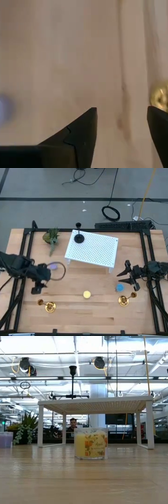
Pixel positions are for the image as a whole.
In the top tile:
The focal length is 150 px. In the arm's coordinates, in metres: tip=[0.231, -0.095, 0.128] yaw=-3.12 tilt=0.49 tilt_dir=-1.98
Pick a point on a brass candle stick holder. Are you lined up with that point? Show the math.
Brass candle stick holder: pixel (167, 97)
Going straight down, the gripper lands at: (95, 105)
Error right in the image ≈ 0.126 m
Error up in the image ≈ 0.013 m
Image right, in the arm's axes = (cos(yaw), sin(yaw)) = (cos(-3.12), sin(-3.12)) = (-1.000, -0.022)
Image up, in the arm's axes = (-sin(yaw), cos(yaw)) = (0.022, -1.000)
Move = error right × image right + error up × image up = 0.126 × (-1.000, -0.022) + 0.013 × (0.022, -1.000) = (-0.126, -0.016) m
Target = tip + move = (0.231, -0.095) + (-0.126, -0.016) = (0.105, -0.111) m
Distance to move = √((-0.126)² + (-0.016)²) = 0.127 m
Lined up (within 0.02 m)? 0.127 ≥ 0.02, so no
